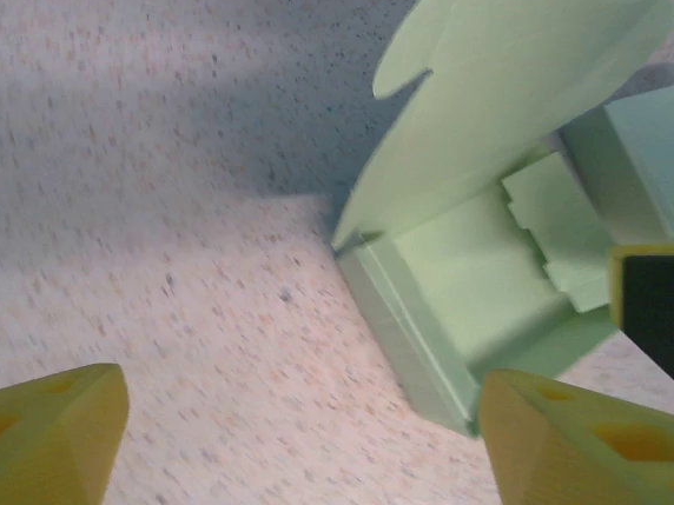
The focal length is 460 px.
**Say the paper box @ x=470, y=239 is blown leftward. Does it drift toward the middle or the edge of the image?**
the middle

**Would swinging the camera right bring the lid @ x=536, y=27 closer to the middle of the image?**
yes

